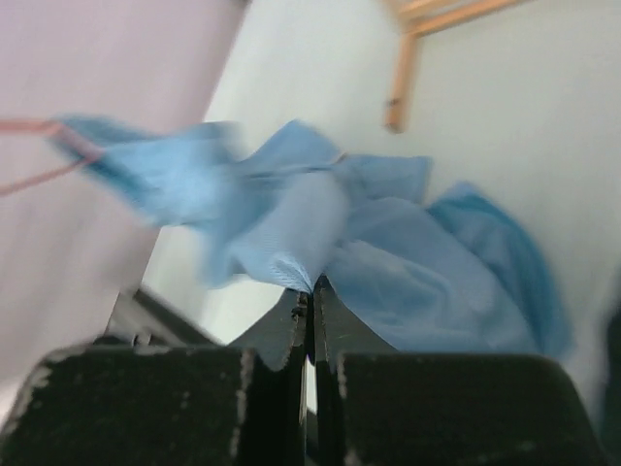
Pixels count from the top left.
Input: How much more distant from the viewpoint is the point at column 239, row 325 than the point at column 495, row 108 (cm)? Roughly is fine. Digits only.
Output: 16
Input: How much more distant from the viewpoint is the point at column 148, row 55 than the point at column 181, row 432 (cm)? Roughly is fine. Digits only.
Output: 74
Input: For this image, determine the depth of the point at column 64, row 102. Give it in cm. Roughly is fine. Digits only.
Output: 69
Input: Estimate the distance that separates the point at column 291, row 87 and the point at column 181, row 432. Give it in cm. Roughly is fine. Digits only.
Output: 65
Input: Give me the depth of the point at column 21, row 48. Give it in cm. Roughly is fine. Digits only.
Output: 63
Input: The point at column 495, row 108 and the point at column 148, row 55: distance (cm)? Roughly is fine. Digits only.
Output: 69
